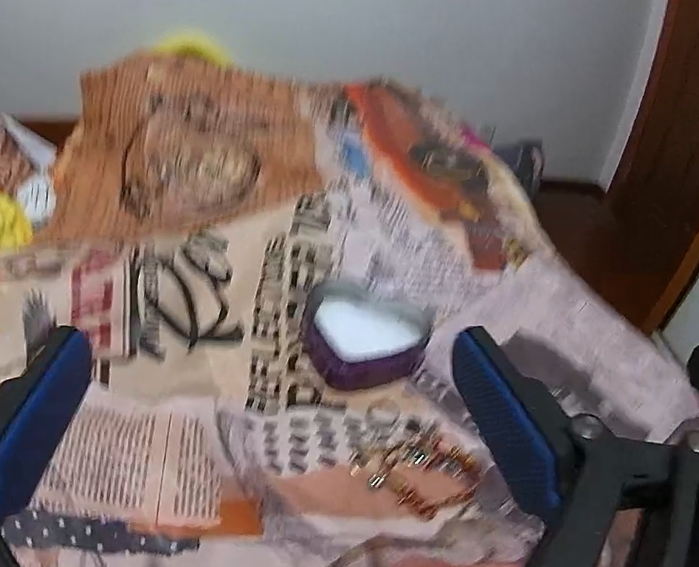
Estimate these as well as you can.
### Which object has the greater depth, the point at (423,148) or the point at (447,487)?
the point at (423,148)

### Quick one: depth of the point at (43,481)? (Unit: centimeters)
20.1 centimetres

### the depth at the point at (661,170)? (Unit: centimeters)
170.7 centimetres

